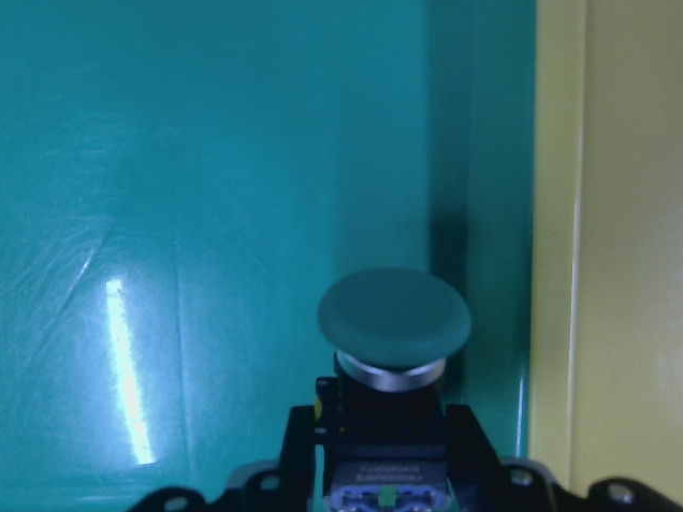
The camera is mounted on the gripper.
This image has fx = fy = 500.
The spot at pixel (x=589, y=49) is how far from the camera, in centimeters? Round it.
17
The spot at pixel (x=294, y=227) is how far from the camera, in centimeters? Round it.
18
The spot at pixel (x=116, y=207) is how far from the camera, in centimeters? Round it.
18
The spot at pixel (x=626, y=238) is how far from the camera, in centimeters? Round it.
18
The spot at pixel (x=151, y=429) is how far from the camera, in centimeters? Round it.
19
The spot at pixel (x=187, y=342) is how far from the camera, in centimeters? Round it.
19
